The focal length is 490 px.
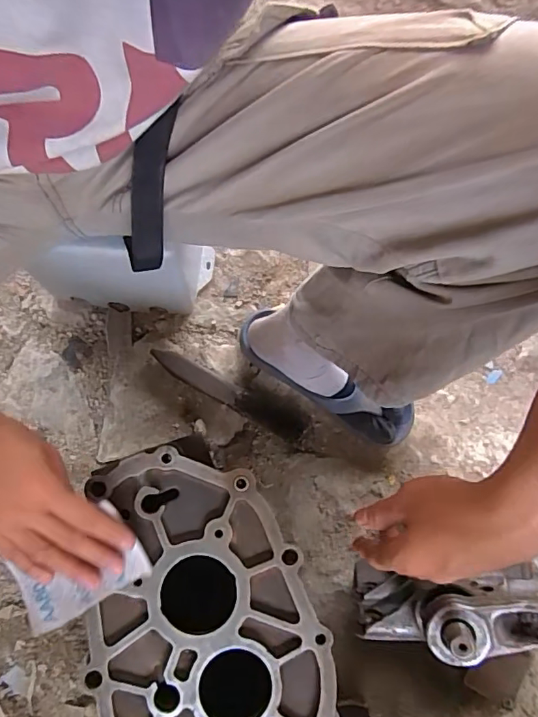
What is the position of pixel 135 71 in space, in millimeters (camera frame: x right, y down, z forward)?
(-76, -161, 288)

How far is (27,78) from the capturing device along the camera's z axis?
0.290 meters

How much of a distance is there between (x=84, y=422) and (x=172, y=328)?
0.174m

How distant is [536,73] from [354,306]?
19.9cm

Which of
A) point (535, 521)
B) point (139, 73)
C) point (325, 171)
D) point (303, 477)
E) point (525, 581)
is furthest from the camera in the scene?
point (303, 477)

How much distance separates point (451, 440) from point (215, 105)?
519mm

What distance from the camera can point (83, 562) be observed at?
366 millimetres

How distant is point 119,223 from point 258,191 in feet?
0.485

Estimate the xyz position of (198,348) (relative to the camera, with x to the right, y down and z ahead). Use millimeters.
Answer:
(-95, -13, 668)

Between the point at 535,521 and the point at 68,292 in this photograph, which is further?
the point at 68,292

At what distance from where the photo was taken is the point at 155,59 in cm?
27.9

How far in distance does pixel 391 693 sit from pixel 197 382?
47.1 cm

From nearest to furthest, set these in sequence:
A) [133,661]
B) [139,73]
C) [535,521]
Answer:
[535,521]
[139,73]
[133,661]

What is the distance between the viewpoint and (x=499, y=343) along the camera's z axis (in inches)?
15.48

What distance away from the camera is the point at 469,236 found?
28.3cm

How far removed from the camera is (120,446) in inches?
25.16

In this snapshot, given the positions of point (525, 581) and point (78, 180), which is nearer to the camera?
point (78, 180)

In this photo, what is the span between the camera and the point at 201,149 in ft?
1.139

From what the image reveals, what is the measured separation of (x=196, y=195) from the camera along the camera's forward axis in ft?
1.209

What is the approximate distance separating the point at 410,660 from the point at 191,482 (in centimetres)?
44.4

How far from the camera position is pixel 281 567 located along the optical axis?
0.399 metres

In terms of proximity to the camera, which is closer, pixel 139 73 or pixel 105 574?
pixel 139 73

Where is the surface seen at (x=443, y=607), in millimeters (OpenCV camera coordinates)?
(134, 192, 376)
